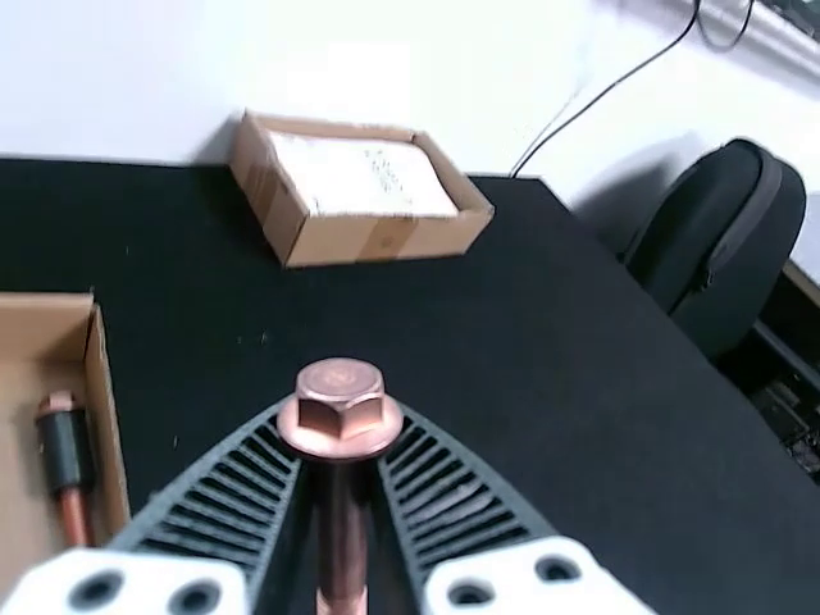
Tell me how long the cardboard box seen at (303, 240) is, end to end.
21.0cm
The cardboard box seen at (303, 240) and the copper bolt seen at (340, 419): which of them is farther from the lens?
the cardboard box
